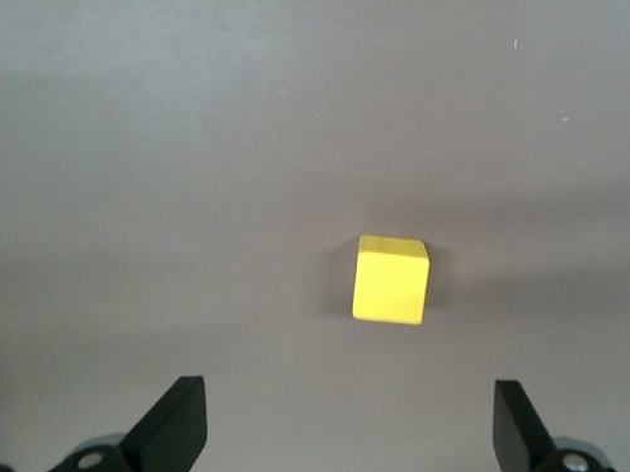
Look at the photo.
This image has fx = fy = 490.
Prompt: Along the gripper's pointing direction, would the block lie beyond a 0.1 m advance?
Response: Yes

